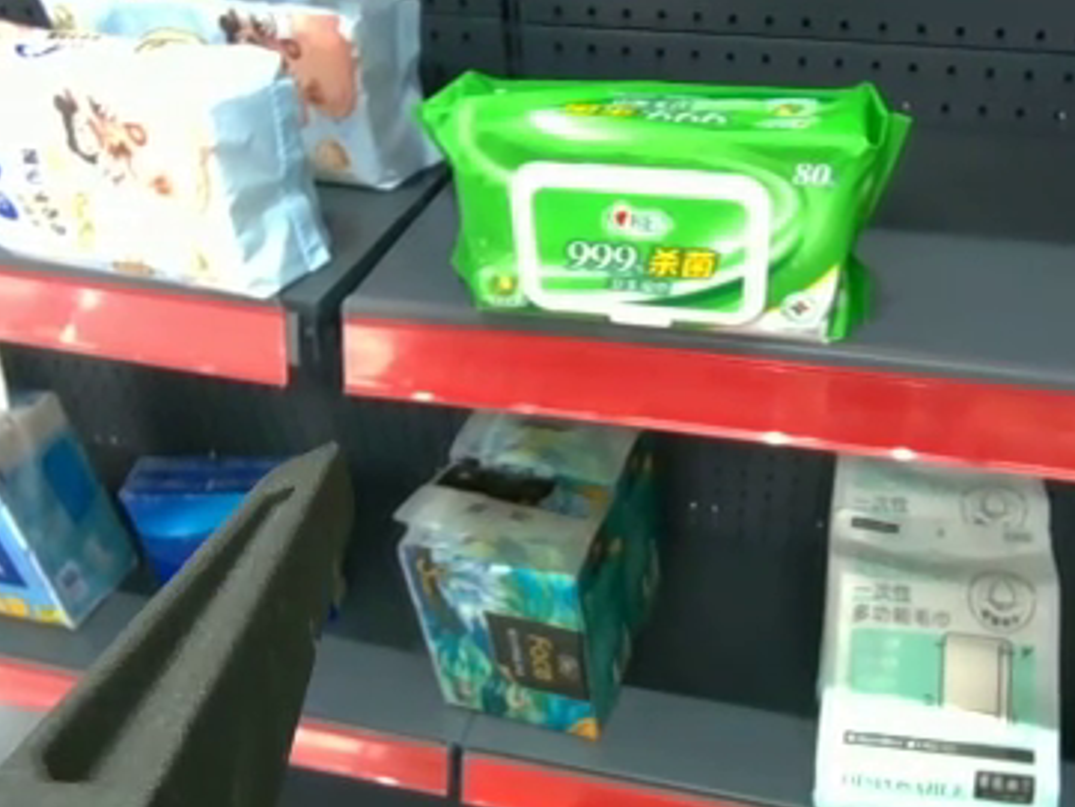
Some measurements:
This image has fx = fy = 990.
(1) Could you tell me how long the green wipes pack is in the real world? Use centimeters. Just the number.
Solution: 18.1
